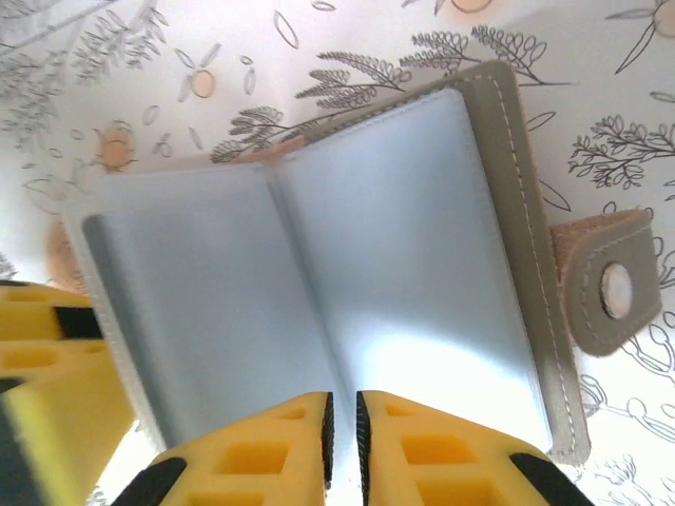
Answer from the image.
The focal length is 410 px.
camera range to the spot at pixel (131, 291):
8.2 centimetres
measured depth of the spot at pixel (309, 215):
12.4 centimetres
the spot at pixel (0, 143) observed depth:
18.3 centimetres
measured depth of the spot at pixel (370, 100):
12.2 centimetres
